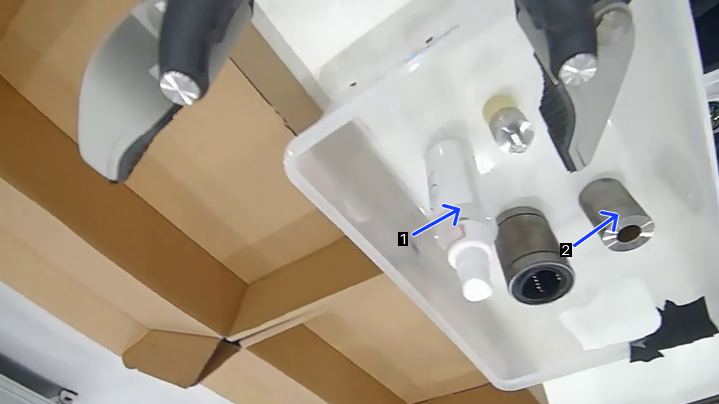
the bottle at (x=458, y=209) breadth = 3.3 centimeters
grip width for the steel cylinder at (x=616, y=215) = 3.8 centimeters
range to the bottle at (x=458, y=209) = 21.8 centimeters
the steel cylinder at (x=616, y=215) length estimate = 6.2 centimeters
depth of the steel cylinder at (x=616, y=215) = 27.4 centimeters
